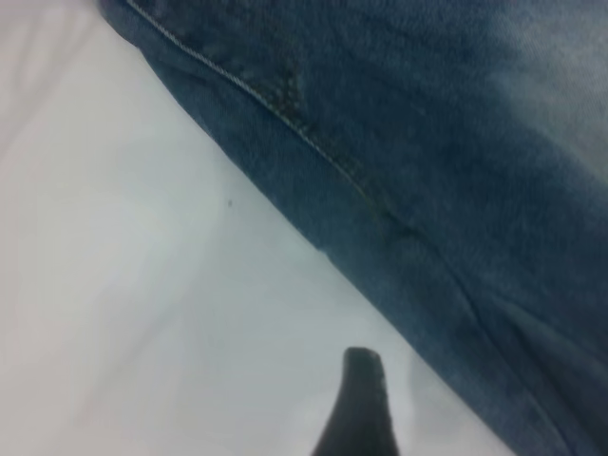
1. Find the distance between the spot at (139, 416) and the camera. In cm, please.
28.1
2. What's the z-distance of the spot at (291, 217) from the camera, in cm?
27.9
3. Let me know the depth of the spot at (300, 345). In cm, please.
27.2
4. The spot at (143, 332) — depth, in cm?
28.6
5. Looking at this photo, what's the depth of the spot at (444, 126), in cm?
27.2
